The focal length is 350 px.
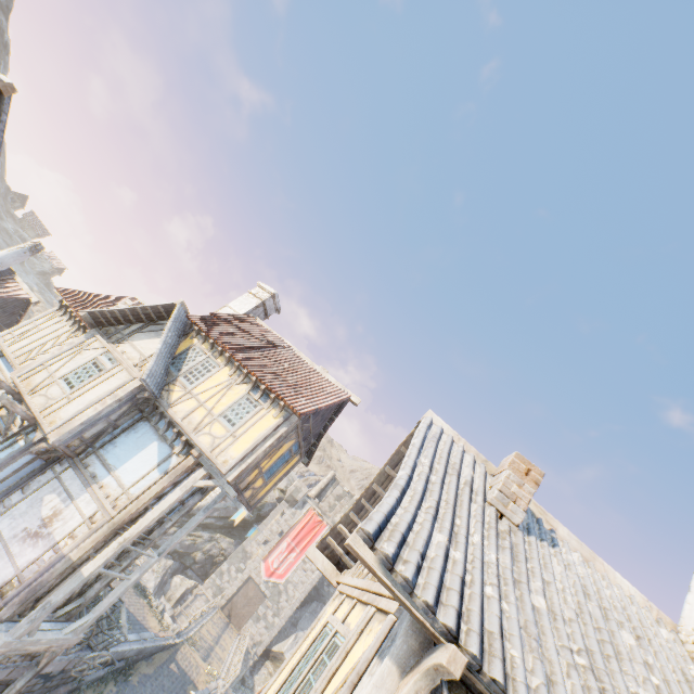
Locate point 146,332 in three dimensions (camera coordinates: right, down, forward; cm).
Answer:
(-818, -60, 1418)

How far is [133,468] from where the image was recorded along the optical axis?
11.5 m

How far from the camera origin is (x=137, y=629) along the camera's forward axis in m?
17.6

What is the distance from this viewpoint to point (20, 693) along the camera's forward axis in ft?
36.3

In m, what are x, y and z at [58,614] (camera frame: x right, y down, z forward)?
(-8.90, 8.23, 10.69)

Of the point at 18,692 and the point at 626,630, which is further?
the point at 18,692

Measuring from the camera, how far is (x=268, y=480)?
44.4 feet

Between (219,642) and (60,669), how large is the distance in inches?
800

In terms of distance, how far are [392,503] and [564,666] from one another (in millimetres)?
2248

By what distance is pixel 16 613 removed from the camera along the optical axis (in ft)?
29.8

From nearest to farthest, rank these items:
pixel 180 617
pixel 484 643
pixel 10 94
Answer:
pixel 484 643 < pixel 10 94 < pixel 180 617

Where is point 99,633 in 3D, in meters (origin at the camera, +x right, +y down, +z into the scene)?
(-9.42, 10.91, 13.20)

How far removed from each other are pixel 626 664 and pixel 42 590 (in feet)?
42.5

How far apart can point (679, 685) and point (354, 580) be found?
433 centimetres

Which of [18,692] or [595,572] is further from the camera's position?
[18,692]

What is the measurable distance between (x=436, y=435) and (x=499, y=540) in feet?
5.97

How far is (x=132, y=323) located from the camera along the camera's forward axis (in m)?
14.5

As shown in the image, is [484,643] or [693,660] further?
[693,660]

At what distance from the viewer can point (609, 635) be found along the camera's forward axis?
14.5 feet

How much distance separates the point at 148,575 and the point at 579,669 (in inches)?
1757

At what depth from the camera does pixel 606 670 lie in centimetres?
382

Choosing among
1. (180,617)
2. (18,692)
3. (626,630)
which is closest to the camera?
(626,630)

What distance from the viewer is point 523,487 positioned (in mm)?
5453
